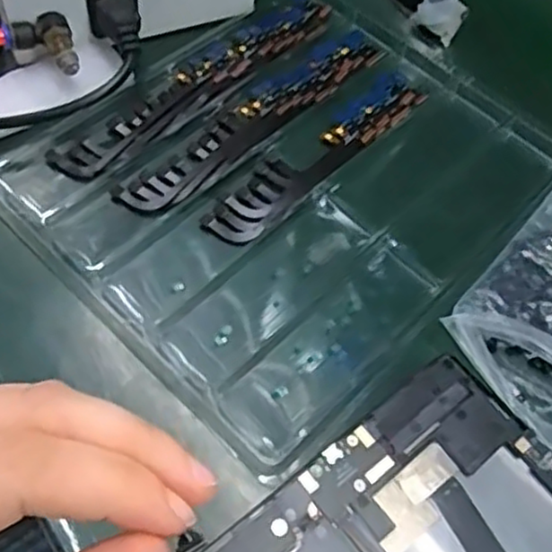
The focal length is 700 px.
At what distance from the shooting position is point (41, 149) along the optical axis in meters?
0.381

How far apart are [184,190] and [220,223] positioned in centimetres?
2.8

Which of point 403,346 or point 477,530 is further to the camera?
point 403,346

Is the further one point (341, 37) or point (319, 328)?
point (341, 37)

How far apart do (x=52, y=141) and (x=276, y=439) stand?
0.205 meters

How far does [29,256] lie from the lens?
1.150 ft

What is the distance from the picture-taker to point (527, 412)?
0.328 m

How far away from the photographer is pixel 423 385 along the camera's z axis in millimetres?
311

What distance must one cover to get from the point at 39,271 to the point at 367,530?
0.645 feet

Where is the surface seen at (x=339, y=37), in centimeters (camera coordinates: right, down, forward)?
(4.1, -15.5, 45.3)

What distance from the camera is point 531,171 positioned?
1.349 ft

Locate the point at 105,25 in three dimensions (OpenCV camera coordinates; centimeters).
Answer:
(-10.0, -14.7, 40.5)

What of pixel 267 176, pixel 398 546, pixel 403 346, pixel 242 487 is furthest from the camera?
pixel 267 176

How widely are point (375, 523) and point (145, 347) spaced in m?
0.131

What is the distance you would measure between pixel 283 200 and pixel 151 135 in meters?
0.086

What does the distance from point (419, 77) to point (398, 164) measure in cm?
8.0

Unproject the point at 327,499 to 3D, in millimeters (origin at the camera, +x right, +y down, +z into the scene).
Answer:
(20, 88, 280)

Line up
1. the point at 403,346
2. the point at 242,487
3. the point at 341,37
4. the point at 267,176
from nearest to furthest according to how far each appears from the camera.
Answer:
the point at 242,487, the point at 403,346, the point at 267,176, the point at 341,37

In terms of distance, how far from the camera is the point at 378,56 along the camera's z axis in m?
0.449

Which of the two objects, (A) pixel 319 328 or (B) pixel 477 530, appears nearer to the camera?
(B) pixel 477 530

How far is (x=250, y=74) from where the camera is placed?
1.391ft

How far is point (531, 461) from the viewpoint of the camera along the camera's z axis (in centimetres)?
29.9

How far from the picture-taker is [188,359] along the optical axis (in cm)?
33.3
